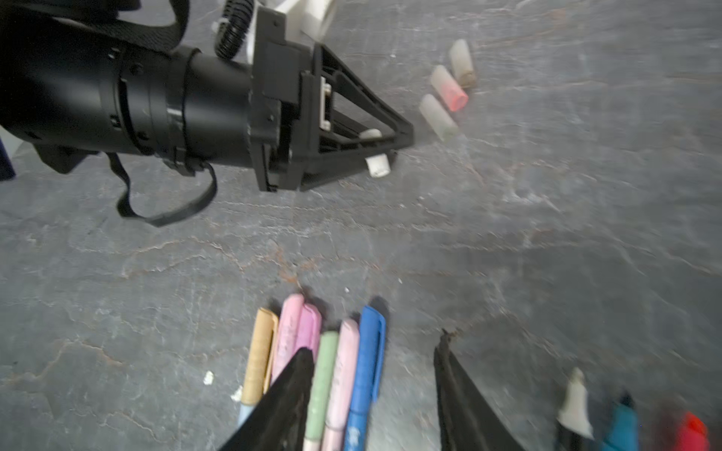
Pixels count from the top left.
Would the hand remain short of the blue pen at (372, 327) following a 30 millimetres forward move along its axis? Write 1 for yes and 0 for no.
1

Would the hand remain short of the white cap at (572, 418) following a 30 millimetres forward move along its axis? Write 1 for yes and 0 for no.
0

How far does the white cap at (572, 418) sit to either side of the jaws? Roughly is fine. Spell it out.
one hundred five millimetres right

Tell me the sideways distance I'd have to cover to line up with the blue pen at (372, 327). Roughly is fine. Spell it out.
three millimetres right

